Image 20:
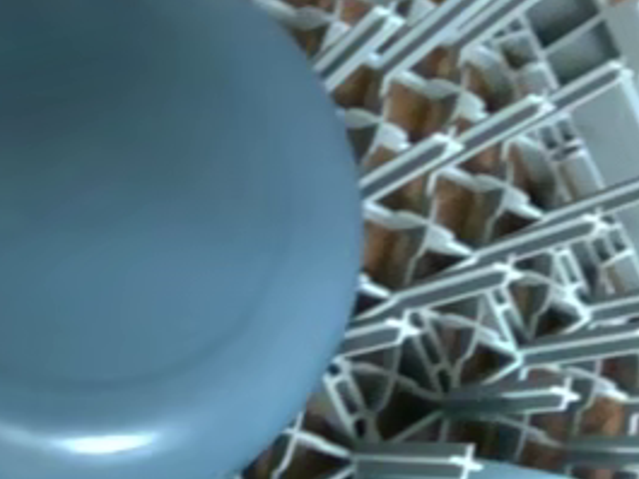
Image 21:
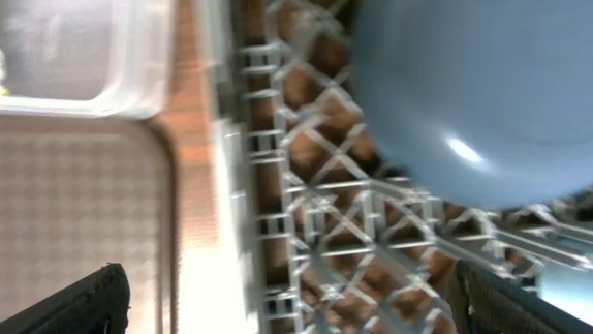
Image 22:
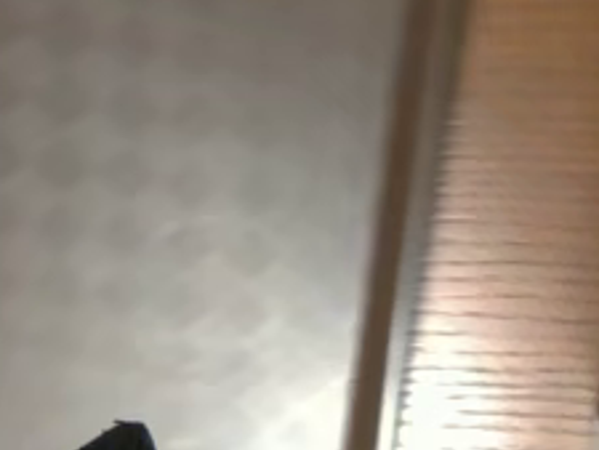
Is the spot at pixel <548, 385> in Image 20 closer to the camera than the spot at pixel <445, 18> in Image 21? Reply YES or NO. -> NO
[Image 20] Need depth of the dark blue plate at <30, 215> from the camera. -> approx. 20.5 cm
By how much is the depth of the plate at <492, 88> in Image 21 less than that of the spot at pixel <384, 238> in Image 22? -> 5.6 cm
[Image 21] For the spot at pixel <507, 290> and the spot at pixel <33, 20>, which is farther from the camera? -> the spot at pixel <33, 20>
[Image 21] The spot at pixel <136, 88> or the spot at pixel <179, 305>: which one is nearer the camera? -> the spot at pixel <136, 88>
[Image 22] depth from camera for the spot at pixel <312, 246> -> approx. 24.1 cm
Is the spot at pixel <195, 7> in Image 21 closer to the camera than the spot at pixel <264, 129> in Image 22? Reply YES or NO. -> NO
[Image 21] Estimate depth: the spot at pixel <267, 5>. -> approx. 27.0 cm
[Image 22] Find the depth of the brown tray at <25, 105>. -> approx. 24.5 cm
